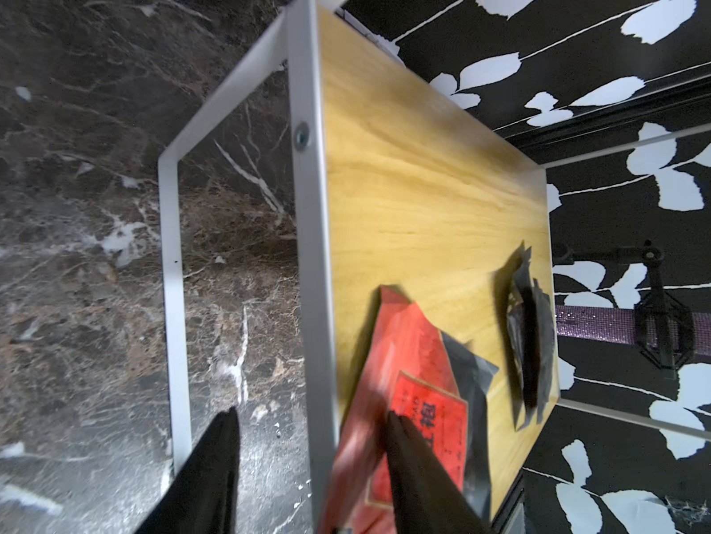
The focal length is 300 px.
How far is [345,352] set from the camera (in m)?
0.085

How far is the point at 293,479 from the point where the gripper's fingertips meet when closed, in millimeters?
217

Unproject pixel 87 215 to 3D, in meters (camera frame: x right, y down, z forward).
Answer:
(-0.157, -0.028, 0.158)

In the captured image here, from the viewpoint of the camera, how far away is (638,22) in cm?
42.7

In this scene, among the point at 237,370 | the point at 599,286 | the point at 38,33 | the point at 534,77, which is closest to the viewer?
the point at 38,33

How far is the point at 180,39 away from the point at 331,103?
200 millimetres

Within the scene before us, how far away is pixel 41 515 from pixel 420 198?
241 mm

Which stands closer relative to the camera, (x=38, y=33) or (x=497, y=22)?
(x=38, y=33)

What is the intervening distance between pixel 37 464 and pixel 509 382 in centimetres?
26.4

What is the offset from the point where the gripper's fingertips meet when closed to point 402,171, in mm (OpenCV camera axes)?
(27, -81, 16)

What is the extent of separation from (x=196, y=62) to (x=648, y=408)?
0.896 meters

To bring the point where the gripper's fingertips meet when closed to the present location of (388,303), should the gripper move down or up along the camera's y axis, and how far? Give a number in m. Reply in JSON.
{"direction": "up", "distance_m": 0.037}

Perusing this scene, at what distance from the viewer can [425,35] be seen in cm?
41.4

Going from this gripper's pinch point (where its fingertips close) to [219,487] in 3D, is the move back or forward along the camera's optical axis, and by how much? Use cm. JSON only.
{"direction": "back", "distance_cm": 3.4}

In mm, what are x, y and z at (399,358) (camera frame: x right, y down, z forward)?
(13, 26, 93)

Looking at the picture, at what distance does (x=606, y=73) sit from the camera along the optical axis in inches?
20.94

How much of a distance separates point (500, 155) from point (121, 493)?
0.304 metres

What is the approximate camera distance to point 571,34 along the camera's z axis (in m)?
0.438

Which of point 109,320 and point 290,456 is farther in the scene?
point 290,456

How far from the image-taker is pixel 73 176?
0.154 m

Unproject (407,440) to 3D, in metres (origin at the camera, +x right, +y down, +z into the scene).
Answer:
(0.013, 0.043, 0.083)

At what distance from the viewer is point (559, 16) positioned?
40.5cm

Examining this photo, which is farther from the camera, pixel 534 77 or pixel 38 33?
pixel 534 77

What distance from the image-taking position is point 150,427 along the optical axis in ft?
0.594

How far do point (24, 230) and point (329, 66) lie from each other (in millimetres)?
178

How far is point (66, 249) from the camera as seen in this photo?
15.1 cm

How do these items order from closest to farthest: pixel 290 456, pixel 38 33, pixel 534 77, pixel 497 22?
pixel 38 33
pixel 290 456
pixel 497 22
pixel 534 77
